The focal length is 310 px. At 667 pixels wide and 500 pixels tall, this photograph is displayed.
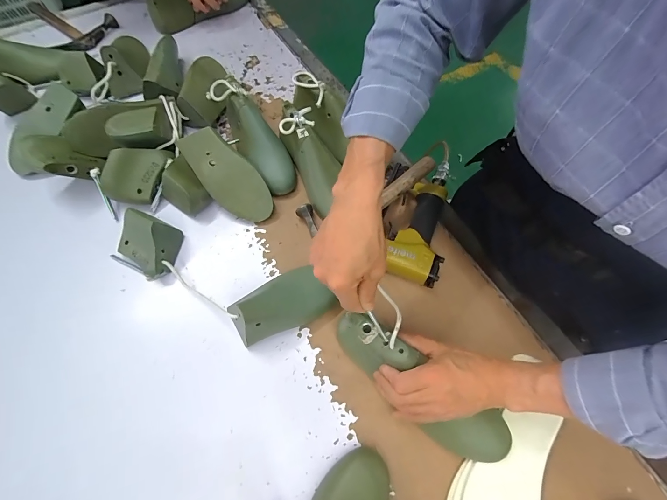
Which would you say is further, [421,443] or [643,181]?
[421,443]

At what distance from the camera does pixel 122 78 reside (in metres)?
0.62

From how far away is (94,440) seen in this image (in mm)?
450

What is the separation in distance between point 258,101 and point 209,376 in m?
0.54

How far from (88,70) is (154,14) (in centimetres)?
22.5

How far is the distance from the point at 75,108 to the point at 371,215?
1.939ft

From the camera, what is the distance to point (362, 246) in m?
0.30

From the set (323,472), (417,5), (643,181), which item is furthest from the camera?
(323,472)

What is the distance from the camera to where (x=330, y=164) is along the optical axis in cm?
53.2

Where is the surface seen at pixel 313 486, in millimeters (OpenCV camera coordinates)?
(-25, 291, 377)

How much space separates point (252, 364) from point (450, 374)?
0.26m

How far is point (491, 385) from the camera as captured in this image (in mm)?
328

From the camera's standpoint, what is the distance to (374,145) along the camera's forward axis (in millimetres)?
294

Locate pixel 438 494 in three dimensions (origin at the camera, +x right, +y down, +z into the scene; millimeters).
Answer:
(127, 298, 374)

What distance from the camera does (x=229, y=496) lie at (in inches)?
14.63

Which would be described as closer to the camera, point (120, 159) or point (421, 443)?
point (421, 443)

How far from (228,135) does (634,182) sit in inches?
23.70

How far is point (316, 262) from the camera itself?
320 millimetres

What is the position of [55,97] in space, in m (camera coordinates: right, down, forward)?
(-0.483, -0.264, 0.533)

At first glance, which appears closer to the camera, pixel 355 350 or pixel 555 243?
pixel 555 243

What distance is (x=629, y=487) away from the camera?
1.236ft

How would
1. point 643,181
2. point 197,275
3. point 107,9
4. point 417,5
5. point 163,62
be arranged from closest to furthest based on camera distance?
point 643,181 → point 417,5 → point 197,275 → point 163,62 → point 107,9

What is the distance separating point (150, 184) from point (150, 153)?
0.172ft
